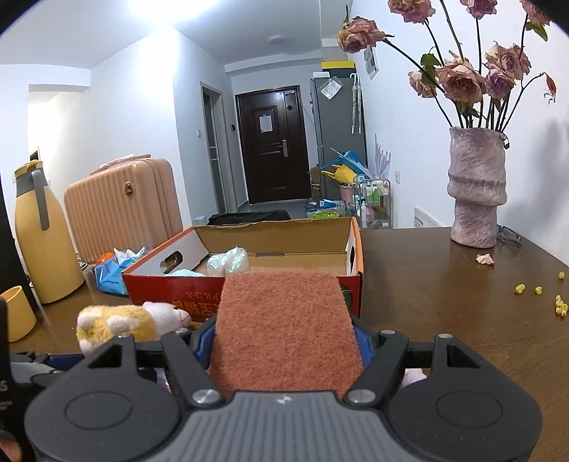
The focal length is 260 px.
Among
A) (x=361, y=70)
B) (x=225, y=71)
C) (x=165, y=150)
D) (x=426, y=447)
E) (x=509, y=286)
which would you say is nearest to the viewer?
(x=426, y=447)

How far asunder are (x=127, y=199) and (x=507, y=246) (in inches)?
32.56

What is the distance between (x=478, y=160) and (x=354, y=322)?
451 mm

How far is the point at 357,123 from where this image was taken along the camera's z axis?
2.591m

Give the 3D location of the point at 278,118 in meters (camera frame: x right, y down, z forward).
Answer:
(-0.115, -2.425, 4.213)

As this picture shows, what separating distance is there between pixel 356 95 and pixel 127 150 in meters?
2.659

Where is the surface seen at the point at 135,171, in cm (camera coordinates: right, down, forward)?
(-31.3, -17.7, 46.9)

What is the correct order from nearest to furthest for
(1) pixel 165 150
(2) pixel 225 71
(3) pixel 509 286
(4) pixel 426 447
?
1. (4) pixel 426 447
2. (3) pixel 509 286
3. (1) pixel 165 150
4. (2) pixel 225 71

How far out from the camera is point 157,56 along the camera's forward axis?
2.041 metres

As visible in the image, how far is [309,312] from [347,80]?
308.8 cm

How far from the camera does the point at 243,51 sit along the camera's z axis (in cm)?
318.2

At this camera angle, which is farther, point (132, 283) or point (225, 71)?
point (225, 71)

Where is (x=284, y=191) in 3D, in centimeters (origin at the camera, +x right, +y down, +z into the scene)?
(-2.2, -118.0, 474.6)

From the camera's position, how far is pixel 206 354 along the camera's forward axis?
0.321ft

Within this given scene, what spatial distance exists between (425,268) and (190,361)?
41.0 centimetres

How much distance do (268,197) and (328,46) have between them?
2882 mm

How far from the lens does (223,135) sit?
371.9 centimetres

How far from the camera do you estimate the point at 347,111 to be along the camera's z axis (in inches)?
100.62

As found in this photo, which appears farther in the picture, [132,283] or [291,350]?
[132,283]

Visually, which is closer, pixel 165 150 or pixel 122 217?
pixel 122 217

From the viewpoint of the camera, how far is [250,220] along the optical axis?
1331 mm

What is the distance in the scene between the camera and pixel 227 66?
11.902ft

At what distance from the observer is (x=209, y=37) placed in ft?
8.176
